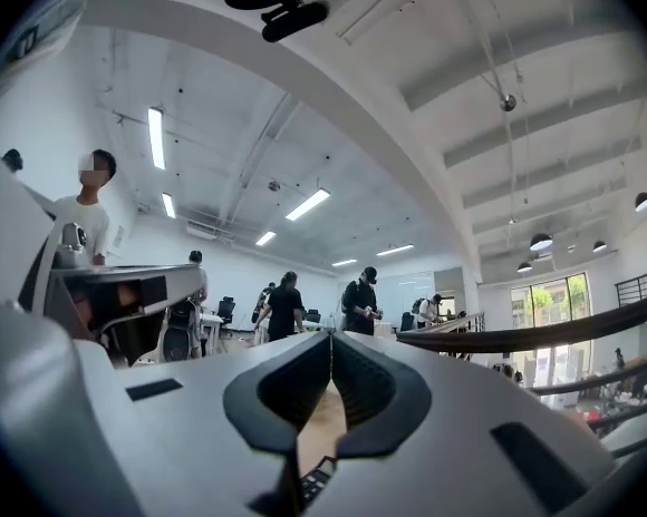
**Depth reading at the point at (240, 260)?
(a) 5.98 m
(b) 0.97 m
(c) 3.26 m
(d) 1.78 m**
a

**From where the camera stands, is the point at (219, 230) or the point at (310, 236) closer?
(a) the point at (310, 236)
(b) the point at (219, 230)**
b

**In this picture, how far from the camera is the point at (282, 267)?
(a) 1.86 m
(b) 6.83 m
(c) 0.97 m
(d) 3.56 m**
b

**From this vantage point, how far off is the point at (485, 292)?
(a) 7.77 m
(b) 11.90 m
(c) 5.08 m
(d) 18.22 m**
c

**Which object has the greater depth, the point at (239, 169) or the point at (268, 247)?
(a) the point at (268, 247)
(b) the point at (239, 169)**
a

